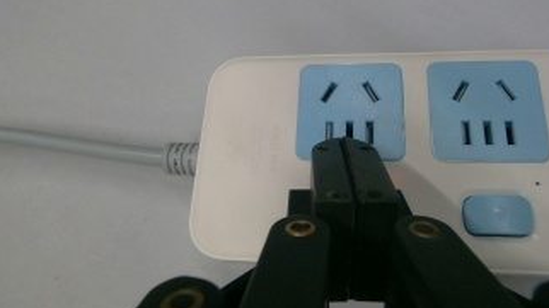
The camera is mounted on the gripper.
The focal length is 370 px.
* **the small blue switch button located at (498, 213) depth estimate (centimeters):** 10
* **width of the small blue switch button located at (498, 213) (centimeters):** 1
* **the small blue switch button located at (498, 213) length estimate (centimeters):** 2
